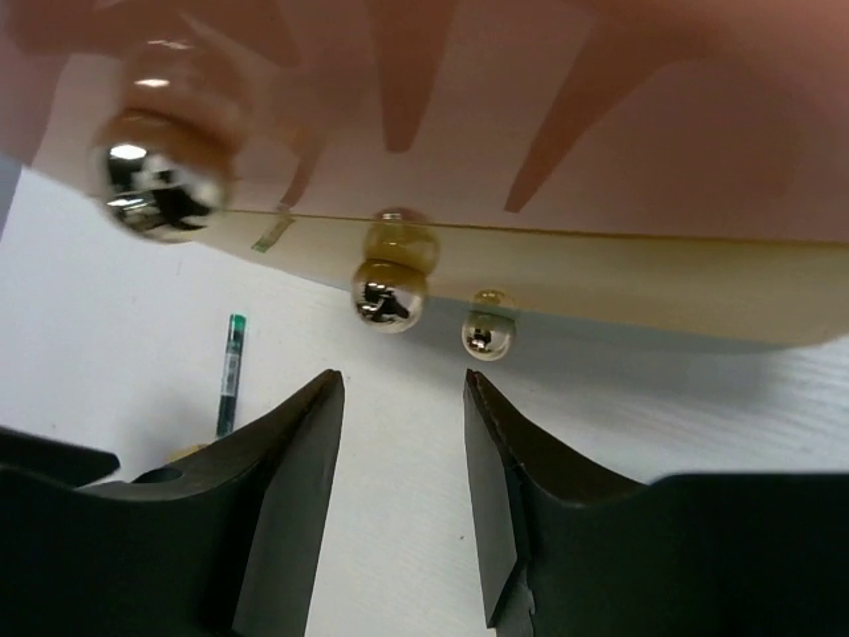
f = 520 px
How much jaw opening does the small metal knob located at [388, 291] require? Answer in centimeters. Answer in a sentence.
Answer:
Measured across, the small metal knob located at [388, 291] comes to 2.1 cm.
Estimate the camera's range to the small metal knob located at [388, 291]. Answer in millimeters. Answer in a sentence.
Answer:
The z-distance from the camera to the small metal knob located at [388, 291] is 146 mm.
